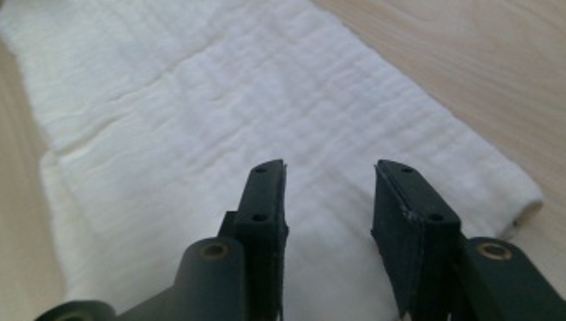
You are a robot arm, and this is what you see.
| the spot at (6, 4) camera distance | 25 centimetres. |
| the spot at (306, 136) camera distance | 15 centimetres. |
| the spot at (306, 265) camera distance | 12 centimetres. |
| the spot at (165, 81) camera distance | 18 centimetres. |
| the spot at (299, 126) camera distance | 15 centimetres. |
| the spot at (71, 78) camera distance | 20 centimetres. |
